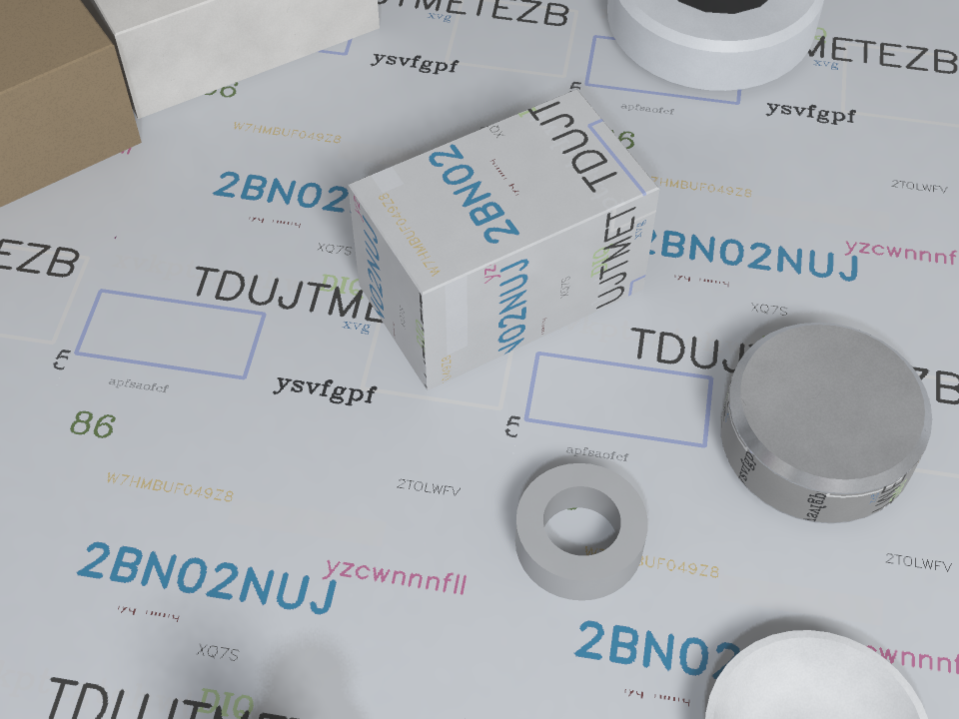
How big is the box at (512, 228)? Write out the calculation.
Real span ≈ 14.0 cm
Edges: (367, 297), (643, 167)
Span in the image = sqrt((643 - 367)^2 + (297 - 167)^2) = 305 px
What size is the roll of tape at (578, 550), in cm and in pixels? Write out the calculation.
Real span ≈ 5.7 cm
Edges: (575, 600), (586, 463)
Span in the image = sqrt((586 - 575)^2 + (600 - 463)^2) = 137 px
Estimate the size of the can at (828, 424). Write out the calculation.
Real span ≈ 8.2 cm
Edges: (731, 385), (919, 460)
Span in the image = sqrt((919 - 731)^2 + (460 - 385)^2) = 202 px
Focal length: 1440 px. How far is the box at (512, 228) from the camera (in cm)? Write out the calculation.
Distance from the camera = focal length * real span / span in the image = 1440 * 14.0 / 305 = 66.1 cm
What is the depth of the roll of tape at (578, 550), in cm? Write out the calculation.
Distance from the camera = focal length * real span / span in the image = 1440 * 5.7 / 137 = 59.9 cm
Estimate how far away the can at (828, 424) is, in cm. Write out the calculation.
Distance from the camera = focal length * real span / span in the image = 1440 * 8.2 / 202 = 58.5 cm
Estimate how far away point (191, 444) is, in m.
0.631
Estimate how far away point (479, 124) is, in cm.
73.7
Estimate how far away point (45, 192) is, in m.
0.711
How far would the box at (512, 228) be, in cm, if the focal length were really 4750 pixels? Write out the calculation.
Distance from the camera = focal length * real span / span in the image = 4750 * 14.0 / 305 = 218.0 cm
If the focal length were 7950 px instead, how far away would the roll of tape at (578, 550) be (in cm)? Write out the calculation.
Distance from the camera = focal length * real span / span in the image = 7950 * 5.7 / 137 = 330.8 cm
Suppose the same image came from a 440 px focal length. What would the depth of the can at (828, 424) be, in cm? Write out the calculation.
Distance from the camera = focal length * real span / span in the image = 440 * 8.2 / 202 = 17.9 cm
